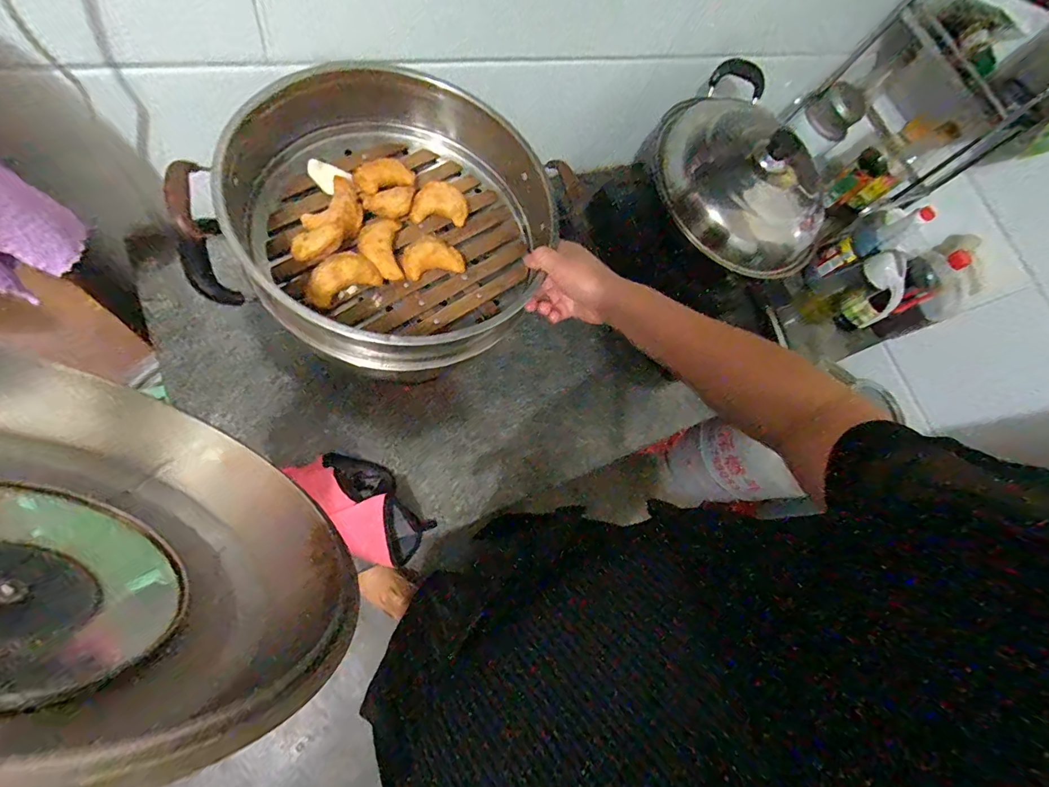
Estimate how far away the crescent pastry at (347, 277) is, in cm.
48.0
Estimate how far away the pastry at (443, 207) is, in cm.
53.4
